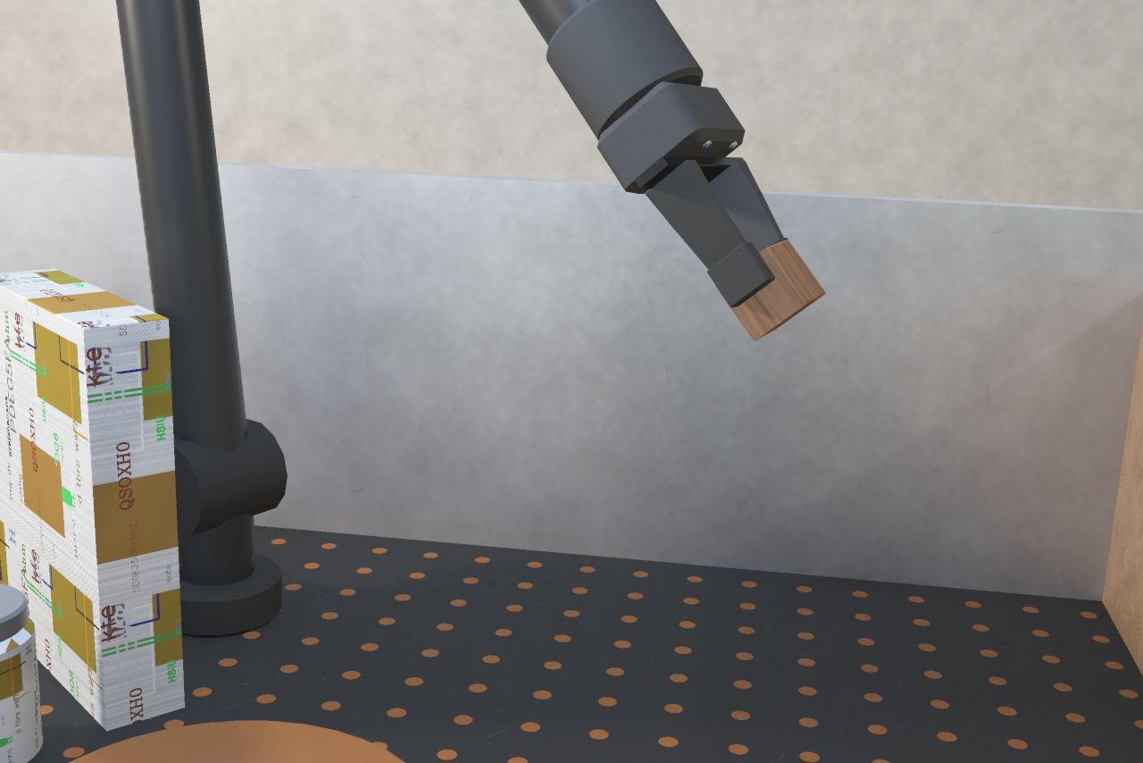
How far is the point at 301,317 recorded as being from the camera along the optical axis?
1211 millimetres

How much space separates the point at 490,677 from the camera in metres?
0.996

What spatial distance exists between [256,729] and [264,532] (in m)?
0.403

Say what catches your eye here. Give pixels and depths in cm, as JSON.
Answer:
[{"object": "box", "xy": [91, 491], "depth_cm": 86.2}]

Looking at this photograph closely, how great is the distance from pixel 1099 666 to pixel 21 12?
2.589 metres

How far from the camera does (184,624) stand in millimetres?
1037

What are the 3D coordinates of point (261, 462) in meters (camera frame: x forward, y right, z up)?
(1.047, -0.235, -0.061)

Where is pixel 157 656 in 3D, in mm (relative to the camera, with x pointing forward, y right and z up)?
(915, -274, -182)

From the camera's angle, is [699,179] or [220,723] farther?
[220,723]

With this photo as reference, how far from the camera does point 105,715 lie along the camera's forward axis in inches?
35.45

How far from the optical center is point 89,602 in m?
0.894

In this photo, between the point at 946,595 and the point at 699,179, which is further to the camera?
the point at 946,595

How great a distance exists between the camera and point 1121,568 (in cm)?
111.6

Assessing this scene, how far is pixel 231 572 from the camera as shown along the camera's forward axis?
3.454 feet

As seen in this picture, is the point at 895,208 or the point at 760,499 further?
the point at 760,499

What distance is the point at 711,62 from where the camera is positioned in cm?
291.2

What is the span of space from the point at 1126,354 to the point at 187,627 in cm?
76.8

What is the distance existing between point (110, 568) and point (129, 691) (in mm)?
89
